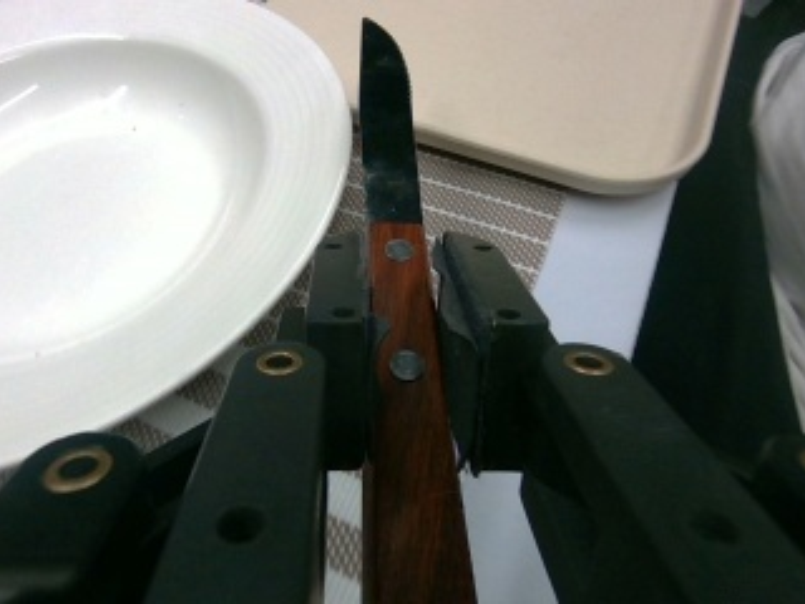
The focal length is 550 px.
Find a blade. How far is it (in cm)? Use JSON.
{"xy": [391, 172], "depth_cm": 12.8}
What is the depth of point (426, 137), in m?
0.203
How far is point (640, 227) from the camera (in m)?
0.187
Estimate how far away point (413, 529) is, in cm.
7.7
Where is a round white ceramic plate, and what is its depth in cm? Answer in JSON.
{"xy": [91, 147], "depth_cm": 21.4}
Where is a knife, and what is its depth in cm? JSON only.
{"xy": [416, 557], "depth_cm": 7.5}
